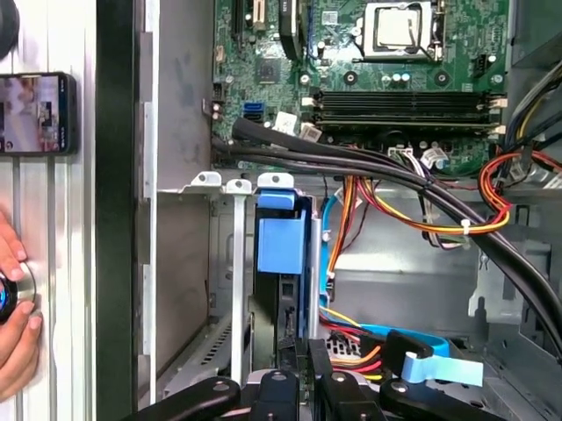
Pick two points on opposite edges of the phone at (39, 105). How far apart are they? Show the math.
True size ≈ 7.9 cm
Endpoints: (39, 73), (39, 155)
Apparent size = 155 - 73 = 82 px
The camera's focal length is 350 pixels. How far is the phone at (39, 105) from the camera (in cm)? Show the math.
Depth = focal length · true size / apparent size = 350 · 7.9 / 82 = 33.7 cm
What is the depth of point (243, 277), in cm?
17.3
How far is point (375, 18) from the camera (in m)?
0.283
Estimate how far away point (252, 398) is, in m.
0.105
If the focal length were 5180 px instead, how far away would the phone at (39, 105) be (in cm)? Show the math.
Depth = focal length · true size / apparent size = 5180 · 7.9 / 82 = 499.0 cm
